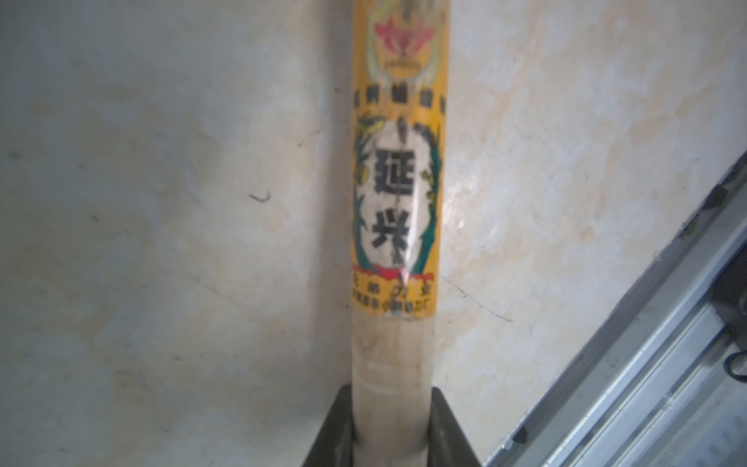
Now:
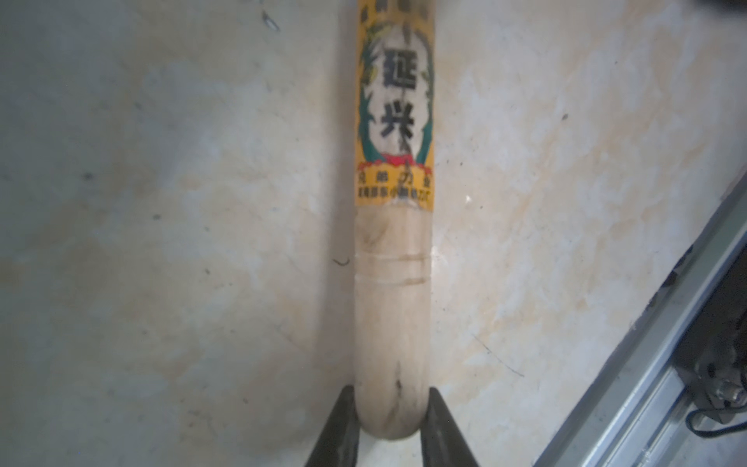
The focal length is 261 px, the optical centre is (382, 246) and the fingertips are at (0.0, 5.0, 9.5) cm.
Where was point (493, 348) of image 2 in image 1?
[471, 291]
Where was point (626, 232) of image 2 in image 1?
[651, 135]
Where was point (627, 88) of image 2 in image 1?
out of view
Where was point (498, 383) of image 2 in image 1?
[479, 330]
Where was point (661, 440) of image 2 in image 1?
[689, 385]
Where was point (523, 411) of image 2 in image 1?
[513, 359]
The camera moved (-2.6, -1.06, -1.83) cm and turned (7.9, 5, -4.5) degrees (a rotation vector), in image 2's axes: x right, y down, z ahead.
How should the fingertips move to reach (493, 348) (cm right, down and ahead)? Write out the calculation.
Same point in image 1: (471, 291)
Lens distortion: small
Corrected for the turn = (471, 291) rotated by (-7.9, -5, 4.5) degrees = (444, 334)
Parallax in x = 444 - 493 = -49 px
Pixels from centre = 444 - 382 = 62 px
Depth = (focal length * move right - pixels from centre * move ahead) / parallax = (261 * (-2.6) - 62 * (-1.83)) / (-49) = (-678.6 - (-113.46)) / (-49) = -565.14 / (-49) = 11.5 cm
Right of the camera ~ 4.9 cm
Down from the camera ~ 4.2 cm
Offset = (right, down, depth) - fingertips = (4.9, 4.2, 11.5) - (0.0, 5.0, 9.5) = (4.9, -0.8, 2.0) cm
Between the fingers? no
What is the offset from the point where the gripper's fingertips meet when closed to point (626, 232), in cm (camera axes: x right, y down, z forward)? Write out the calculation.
Same point in image 1: (651, 135)
Lens distortion: small, but non-square pixels can throw off triangulation
Depth ~ 13.0 cm
Right of the camera = (x - centre x) * depth / focal length = (626 - 382) * 13.0 / 261 = 12.2 cm
Down from the camera = (y - centre y) * depth / focal length = (232 - 246) * 13.0 / 261 = -0.7 cm
Offset = (right, down, depth) - fingertips = (12.2, -0.7, 13.0) - (0.0, 5.0, 9.5) = (12.2, -5.7, 3.5) cm
Between the fingers? no
